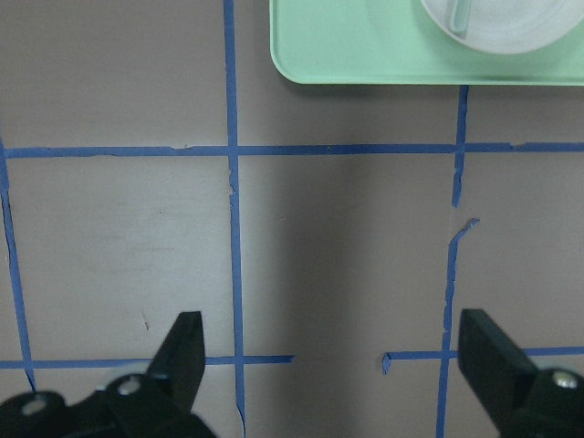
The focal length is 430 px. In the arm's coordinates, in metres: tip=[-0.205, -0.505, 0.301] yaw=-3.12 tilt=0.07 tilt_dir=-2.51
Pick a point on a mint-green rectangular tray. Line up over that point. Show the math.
Mint-green rectangular tray: at (327, 41)
Spot straight below the gripper: (301, 206)
Offset right in the picture ≈ 0.028 m
Offset up in the picture ≈ 0.166 m
Picture right, in the arm's axes = (cos(yaw), sin(yaw)) = (cos(-3.12), sin(-3.12)) = (-1.000, -0.022)
Picture up, in the arm's axes = (-sin(yaw), cos(yaw)) = (0.022, -1.000)
Move = offset right × picture right + offset up × picture up = 0.028 × (-1.000, -0.022) + 0.166 × (0.022, -1.000) = (-0.024, -0.167) m
New position = tip + move = (-0.205, -0.505) + (-0.024, -0.167) = (-0.229, -0.672) m
Length of the move = √((-0.024)² + (-0.167)²) = 0.169 m
Lined up before moving (within 0.02 m)? 0.169 ≥ 0.02, so no
